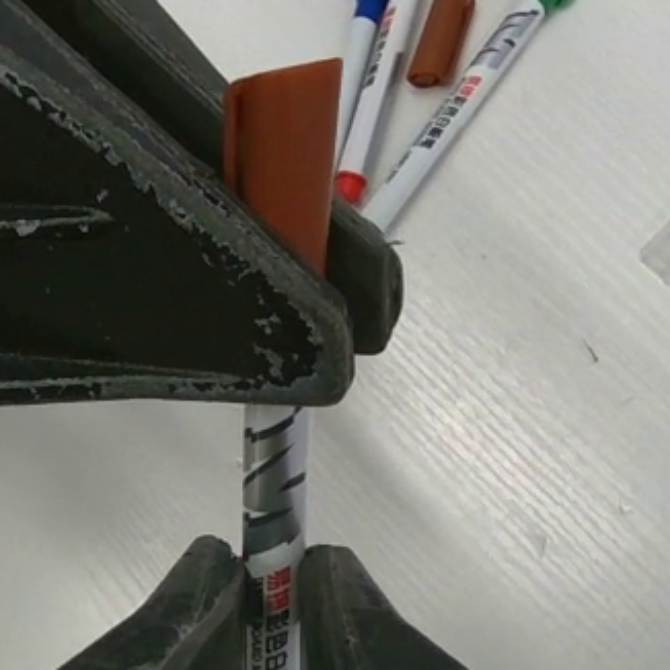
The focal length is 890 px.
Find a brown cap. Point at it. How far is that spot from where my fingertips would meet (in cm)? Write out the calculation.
Where the fingertips would meet: at (272, 565), depth ≈ 14.9 cm
Brown cap: at (278, 105), depth ≈ 10.9 cm
Forward = object depth − fingertip depth = 10.9 − 14.9 = -4.0 cm
Right of the fingertips ≈ 0.1 cm
Down from the fingertips ≈ -6.1 cm
Straight-line distance = √(forward² + right² + down²) = √((-4.0)² + 0.1² + (-6.1)²) = 7.3 cm
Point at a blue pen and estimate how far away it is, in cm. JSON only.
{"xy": [368, 7], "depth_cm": 30.3}
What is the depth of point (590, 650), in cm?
26.1
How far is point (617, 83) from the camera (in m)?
0.287
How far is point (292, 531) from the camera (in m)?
0.139
